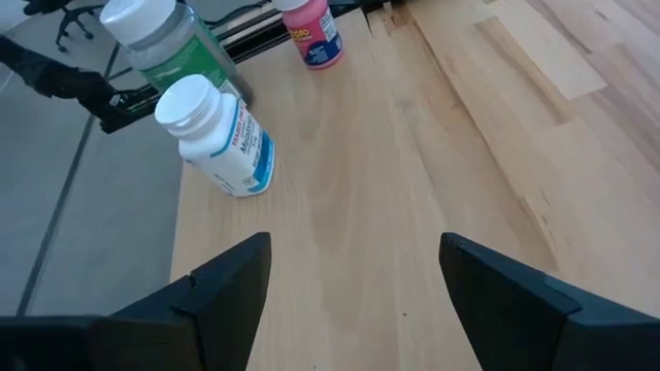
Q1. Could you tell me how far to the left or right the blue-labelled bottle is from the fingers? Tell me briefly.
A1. Looks like 7.9cm left.

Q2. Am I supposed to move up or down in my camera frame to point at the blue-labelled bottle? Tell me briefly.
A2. Up, in the camera frame.

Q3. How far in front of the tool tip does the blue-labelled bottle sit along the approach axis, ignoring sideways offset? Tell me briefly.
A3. 10.7cm or so.

